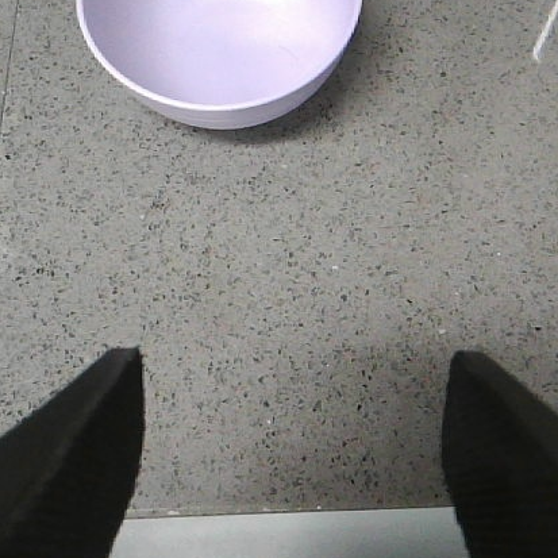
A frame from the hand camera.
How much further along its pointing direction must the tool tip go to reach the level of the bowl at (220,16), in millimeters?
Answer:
280 millimeters in the pointing direction.
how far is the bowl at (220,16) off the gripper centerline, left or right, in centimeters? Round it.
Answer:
Close to 4 centimeters to the left.
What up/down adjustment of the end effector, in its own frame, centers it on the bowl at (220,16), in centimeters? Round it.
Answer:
Move 5 centimeters up.
